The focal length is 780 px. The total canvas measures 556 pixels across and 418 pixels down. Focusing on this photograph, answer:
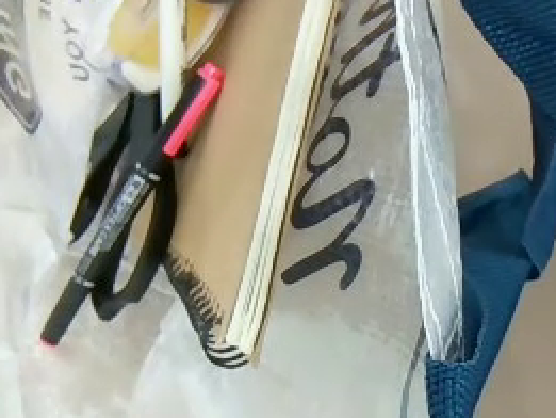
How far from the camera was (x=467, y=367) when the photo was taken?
11.7 centimetres

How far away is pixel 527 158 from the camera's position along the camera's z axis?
0.338 metres

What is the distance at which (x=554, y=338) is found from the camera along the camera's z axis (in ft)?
1.084

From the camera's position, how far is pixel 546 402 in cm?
32.8

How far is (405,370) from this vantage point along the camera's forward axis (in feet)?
1.148

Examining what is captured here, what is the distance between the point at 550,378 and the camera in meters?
0.329
